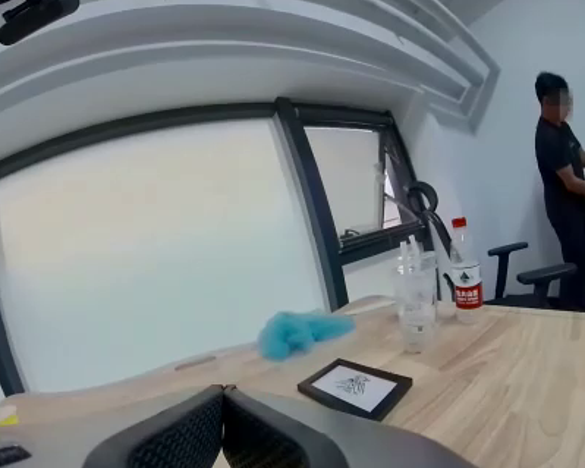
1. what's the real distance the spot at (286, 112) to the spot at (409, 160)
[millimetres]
941
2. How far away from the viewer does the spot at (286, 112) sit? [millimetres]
1144
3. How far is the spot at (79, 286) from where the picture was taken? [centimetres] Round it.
61
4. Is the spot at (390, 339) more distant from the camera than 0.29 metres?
Yes
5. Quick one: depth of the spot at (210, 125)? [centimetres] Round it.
102
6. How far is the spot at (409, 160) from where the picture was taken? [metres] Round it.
1.56
